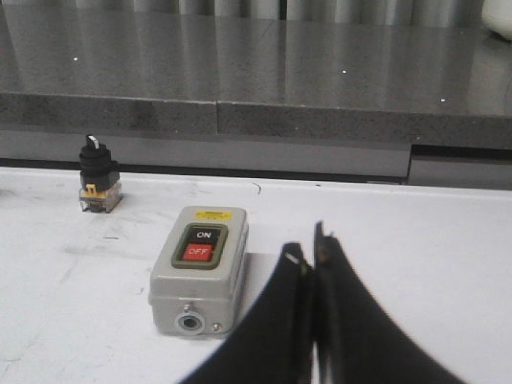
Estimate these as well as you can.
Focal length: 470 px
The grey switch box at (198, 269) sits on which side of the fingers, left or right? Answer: Left.
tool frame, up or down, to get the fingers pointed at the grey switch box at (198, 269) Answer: Move the gripper down.
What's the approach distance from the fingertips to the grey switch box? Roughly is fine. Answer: 176 mm or so.
